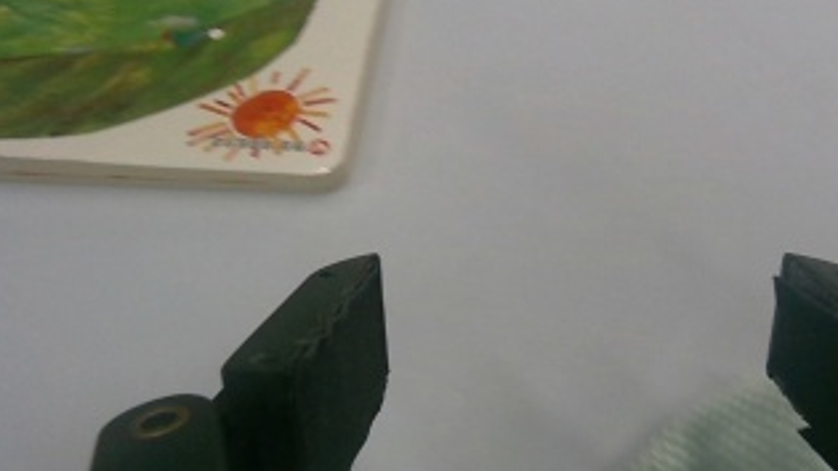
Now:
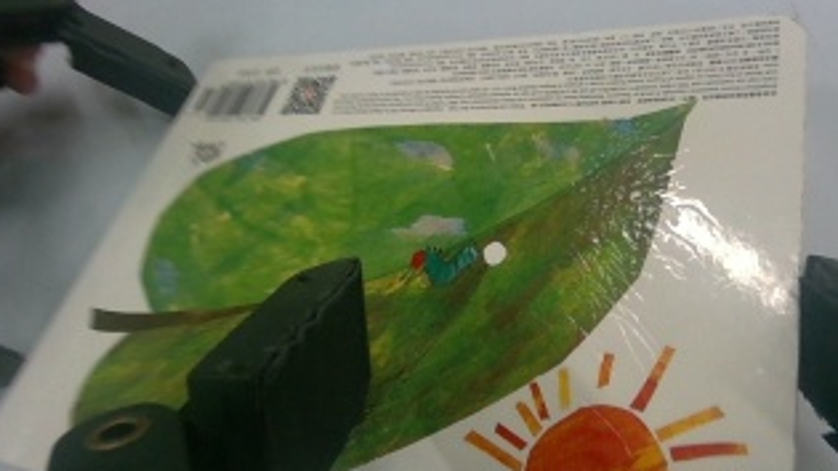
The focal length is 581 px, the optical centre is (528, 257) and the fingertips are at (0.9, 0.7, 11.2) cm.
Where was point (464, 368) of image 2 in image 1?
[197, 80]
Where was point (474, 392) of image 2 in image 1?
[203, 89]
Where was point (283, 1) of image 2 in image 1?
out of view
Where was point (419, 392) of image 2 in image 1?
[169, 90]
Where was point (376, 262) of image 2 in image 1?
[136, 36]
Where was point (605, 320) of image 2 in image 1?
[277, 59]
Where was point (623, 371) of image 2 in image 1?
[284, 77]
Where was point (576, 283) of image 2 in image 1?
[263, 46]
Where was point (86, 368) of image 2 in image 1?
out of view
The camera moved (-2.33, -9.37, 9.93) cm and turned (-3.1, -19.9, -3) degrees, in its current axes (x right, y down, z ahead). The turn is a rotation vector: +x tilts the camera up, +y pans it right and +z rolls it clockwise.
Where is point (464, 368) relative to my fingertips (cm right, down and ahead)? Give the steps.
In image 1: (197, 80)
Lens distortion: small
Corrected for the turn = (197, 80) rotated by (3.1, 19.9, 3) degrees = (434, 57)
Shift in y = 57 − 368 = -311 px
Pixels from centre = 57 − 257 = -200 px
Depth = (focal length × move down − pixels from centre × move ahead) ÷ shift = (581 × (-9.37) − (-200) × 9.93) ÷ (-311) = (-5443.97 − (-1986)) ÷ (-311) = -3457.97 ÷ (-311) = 11.1 cm
Right of the camera = (x − centre x) × depth ÷ focal length = (464 − 528) × 11.1 ÷ 581 = -1.2 cm
Down from the camera = (y − centre y) × depth ÷ focal length = (368 − 257) × 11.1 ÷ 581 = 2.1 cm
From the fingertips = (right, down, depth) − fingertips = (-1.2, 2.1, 11.1) − (0.9, 0.7, 11.2) = (-2.1, 1.4, -0.1) cm
Between the fingers? maybe
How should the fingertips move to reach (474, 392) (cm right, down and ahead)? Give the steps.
In image 1: (203, 89)
Lens distortion: small
Corrected for the turn = (203, 89) rotated by (3.1, 19.9, 3) degrees = (438, 65)
Shift in y = 65 − 392 = -327 px
Pixels from centre = 65 − 257 = -192 px
Depth = (focal length × move down − pixels from centre × move ahead) ÷ shift = (581 × (-9.37) − (-192) × 9.93) ÷ (-327) = (-5443.97 − (-1906.56)) ÷ (-327) = -3537.41 ÷ (-327) = 10.8 cm
Right of the camera = (x − centre x) × depth ÷ focal length = (474 − 528) × 10.8 ÷ 581 = -1.0 cm
Down from the camera = (y − centre y) × depth ÷ focal length = (392 − 257) × 10.8 ÷ 581 = 2.5 cm
From the fingertips = (right, down, depth) − fingertips = (-1.0, 2.5, 10.8) − (0.9, 0.7, 11.2) = (-1.9, 1.8, -0.4) cm
Between the fingers? maybe
